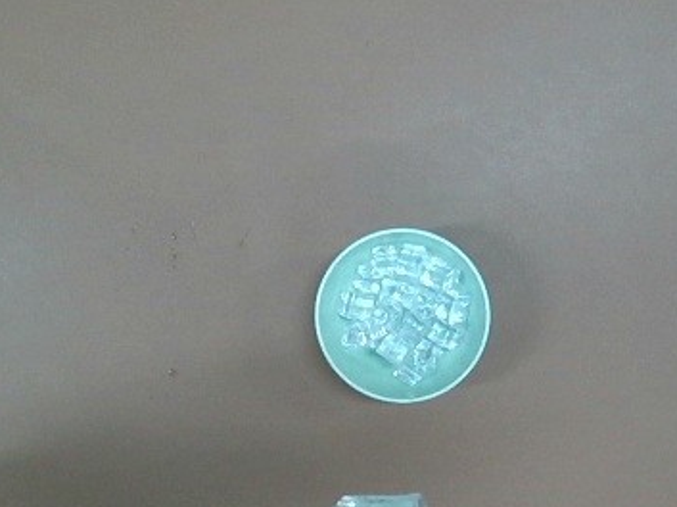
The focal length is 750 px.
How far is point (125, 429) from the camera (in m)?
0.636
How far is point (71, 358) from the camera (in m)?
0.631
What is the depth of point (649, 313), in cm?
61.7
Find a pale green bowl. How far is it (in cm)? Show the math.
Pixel: (357, 367)
Edges: (315, 315), (490, 315)
Apparent size = 490 - 315 = 175 px
Physical size: about 13.7 cm
Distance from the camera = focal length * physical size / apparent size = 750 * 13.7 / 175 = 58.7 cm
